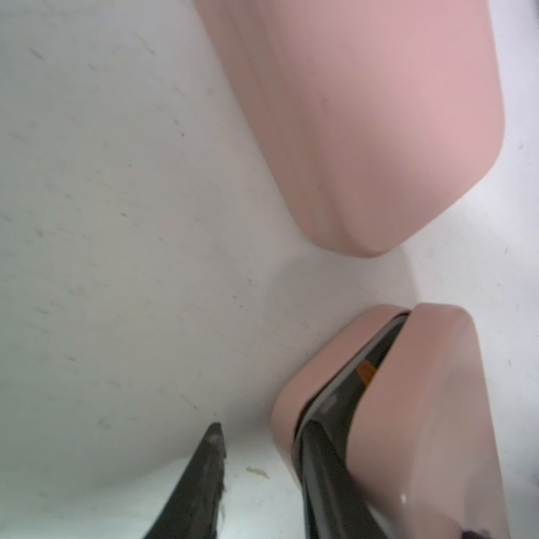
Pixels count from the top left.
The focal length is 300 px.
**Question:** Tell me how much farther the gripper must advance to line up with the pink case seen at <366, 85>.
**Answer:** 0.023 metres

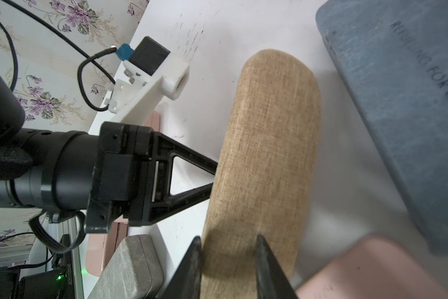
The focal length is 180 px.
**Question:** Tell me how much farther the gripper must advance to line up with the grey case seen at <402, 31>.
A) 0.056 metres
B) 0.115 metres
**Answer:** A

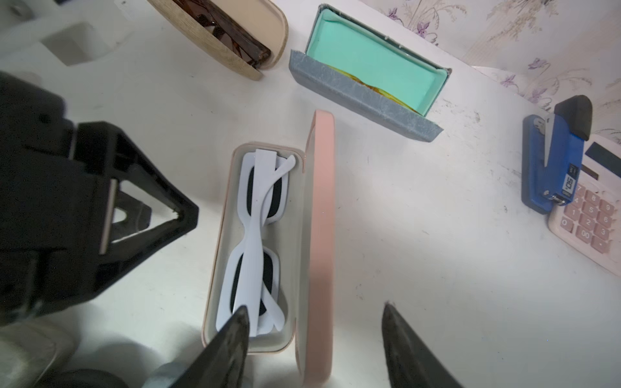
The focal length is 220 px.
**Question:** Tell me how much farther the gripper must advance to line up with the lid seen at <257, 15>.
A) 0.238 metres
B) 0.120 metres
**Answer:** A

